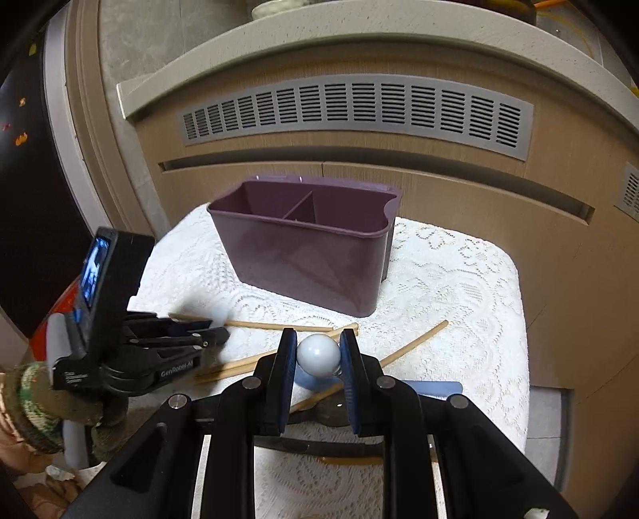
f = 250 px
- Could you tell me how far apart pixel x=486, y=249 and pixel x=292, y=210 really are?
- 10.6 in.
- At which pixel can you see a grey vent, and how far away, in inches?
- x=356, y=108, 10.4 in
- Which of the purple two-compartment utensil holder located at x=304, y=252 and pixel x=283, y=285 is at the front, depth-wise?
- The purple two-compartment utensil holder located at x=304, y=252.
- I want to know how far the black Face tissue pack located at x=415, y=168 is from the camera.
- No black Face tissue pack in this image.
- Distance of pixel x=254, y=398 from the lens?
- 2.9 in.
